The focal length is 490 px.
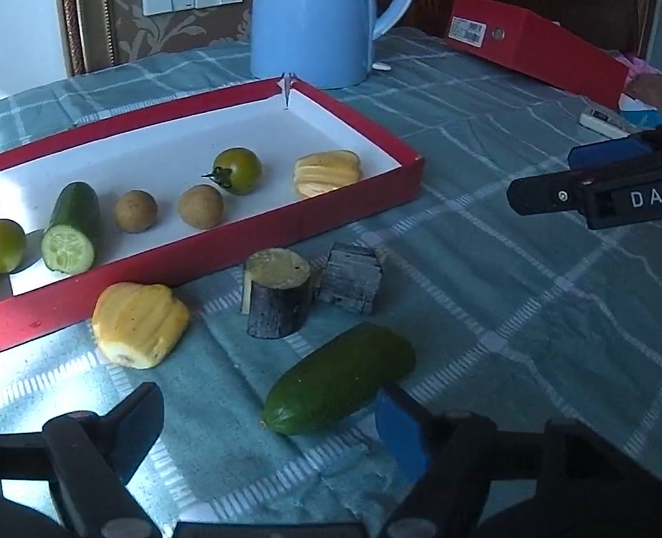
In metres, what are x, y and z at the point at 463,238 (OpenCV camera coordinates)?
(0.093, -0.021, 0.333)

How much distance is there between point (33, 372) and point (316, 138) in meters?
0.299

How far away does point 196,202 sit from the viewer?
0.955 ft

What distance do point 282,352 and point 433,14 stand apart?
0.887 metres

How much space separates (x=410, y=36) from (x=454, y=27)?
106mm

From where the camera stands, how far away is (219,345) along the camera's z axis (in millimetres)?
241

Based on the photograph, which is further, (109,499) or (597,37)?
(597,37)

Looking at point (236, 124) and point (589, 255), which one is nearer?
point (589, 255)

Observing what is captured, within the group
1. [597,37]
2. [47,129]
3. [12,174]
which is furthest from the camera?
[597,37]

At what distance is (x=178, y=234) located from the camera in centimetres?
29.9

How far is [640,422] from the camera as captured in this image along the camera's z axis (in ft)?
0.723

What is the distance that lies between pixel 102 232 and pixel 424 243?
0.700ft

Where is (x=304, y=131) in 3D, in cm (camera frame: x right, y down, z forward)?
(-2.2, -12.3, 42.5)

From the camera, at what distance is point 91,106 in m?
0.462

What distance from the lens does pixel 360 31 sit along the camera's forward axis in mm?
529

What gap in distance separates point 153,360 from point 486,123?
42.9 centimetres

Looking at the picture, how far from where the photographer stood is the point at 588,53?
25.82 inches

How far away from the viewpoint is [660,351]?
0.861 feet

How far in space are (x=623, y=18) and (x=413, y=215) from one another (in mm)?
2243

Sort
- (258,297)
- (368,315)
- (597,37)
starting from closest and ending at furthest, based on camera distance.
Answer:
(258,297)
(368,315)
(597,37)

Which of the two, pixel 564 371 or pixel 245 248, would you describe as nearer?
pixel 564 371

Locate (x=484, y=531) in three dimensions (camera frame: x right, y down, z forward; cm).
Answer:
(2.3, 3.7, 5.9)

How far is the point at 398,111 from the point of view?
507 mm
